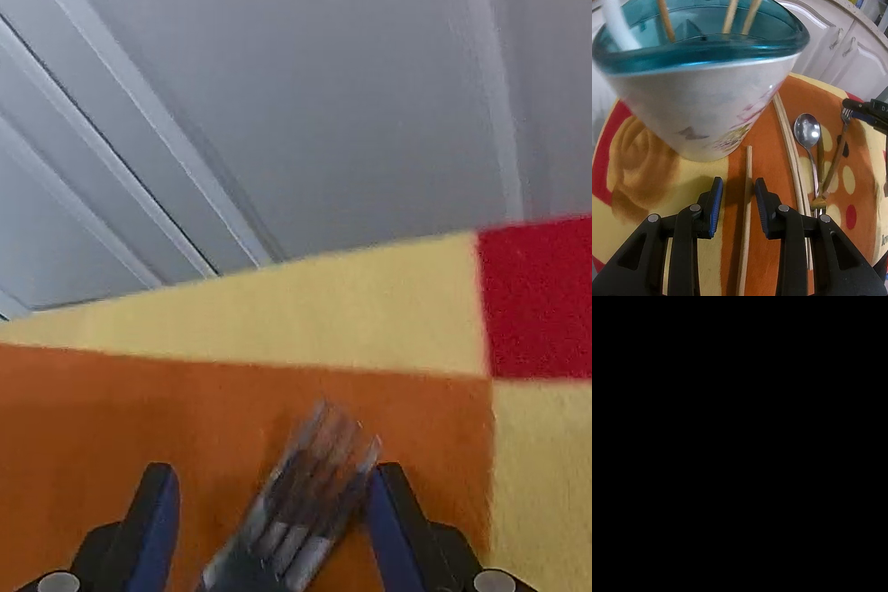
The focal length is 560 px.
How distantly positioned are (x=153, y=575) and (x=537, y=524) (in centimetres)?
8.0

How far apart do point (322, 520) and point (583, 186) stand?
1.507 feet

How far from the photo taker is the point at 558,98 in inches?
15.35

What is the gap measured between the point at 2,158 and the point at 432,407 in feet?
1.83

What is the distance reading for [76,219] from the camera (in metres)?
0.61

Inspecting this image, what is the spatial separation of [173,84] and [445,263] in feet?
1.18

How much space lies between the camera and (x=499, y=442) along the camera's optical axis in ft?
0.39

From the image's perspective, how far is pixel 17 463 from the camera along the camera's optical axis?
0.557 ft

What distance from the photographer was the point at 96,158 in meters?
0.52

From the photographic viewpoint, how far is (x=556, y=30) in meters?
0.34

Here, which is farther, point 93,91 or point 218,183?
point 218,183

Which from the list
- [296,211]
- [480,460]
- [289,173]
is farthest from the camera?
[296,211]

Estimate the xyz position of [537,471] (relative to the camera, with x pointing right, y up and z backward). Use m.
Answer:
(0.054, -0.038, -0.111)

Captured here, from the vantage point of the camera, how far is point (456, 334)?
0.14m

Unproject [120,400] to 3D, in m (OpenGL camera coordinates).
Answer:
(-0.055, -0.033, -0.167)

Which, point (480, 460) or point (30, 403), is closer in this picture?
point (480, 460)

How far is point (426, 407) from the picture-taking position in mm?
129

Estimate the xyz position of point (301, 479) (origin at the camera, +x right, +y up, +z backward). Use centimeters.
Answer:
(0.2, -4.3, -12.6)

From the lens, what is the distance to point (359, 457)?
0.13m

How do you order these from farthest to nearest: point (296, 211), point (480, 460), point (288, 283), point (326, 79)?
point (296, 211) → point (326, 79) → point (288, 283) → point (480, 460)

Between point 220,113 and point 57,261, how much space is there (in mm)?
366

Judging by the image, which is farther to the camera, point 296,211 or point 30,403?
point 296,211

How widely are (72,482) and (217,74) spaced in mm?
355
